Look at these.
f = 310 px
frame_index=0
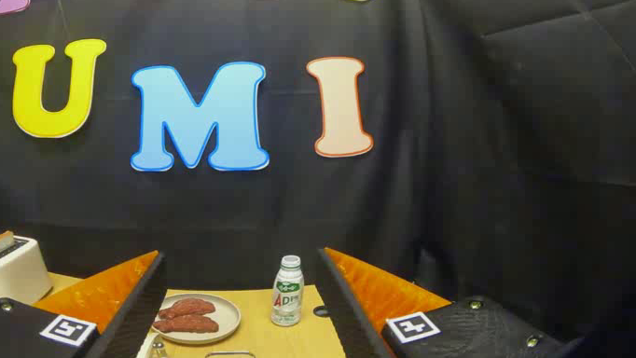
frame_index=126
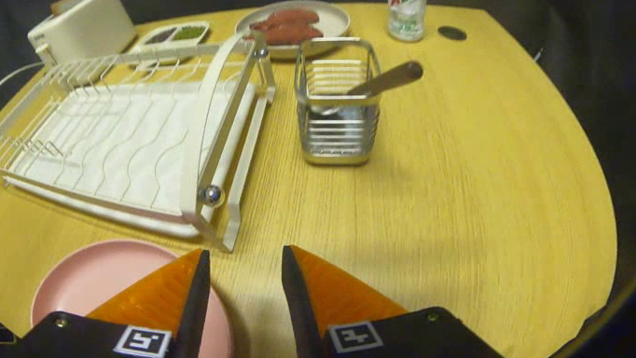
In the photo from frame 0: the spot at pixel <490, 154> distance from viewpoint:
70.3cm
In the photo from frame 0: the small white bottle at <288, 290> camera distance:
55.3cm
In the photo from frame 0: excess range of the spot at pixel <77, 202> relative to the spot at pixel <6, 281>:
27.5cm
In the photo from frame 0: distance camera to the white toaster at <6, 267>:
33.2cm
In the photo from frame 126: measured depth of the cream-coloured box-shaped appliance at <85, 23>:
36.1cm
